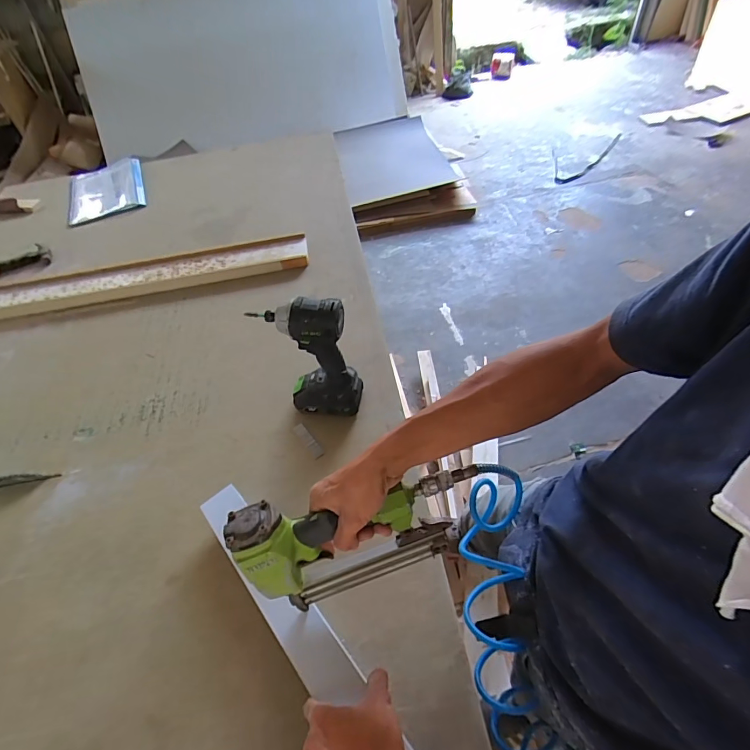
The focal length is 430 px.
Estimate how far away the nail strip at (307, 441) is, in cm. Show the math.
Endpoints: (296, 424), (321, 457)
Physical size ≈ 7.3 cm
Size in pixels = √((321 − 296)² + (457 − 424)²) = 41 px
Distance = focal length × physical size ÷ size in pixels = 430 × 7.3 ÷ 41 = 76.6 cm
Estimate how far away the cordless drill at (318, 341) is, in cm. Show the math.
Endpoints: (297, 296), (333, 416)
Physical size ≈ 21.2 cm
Size in pixels = √((333 − 297)² + (416 − 296)²) = 125 px
Distance = focal length × physical size ÷ size in pixels = 430 × 21.2 ÷ 125 = 72.9 cm
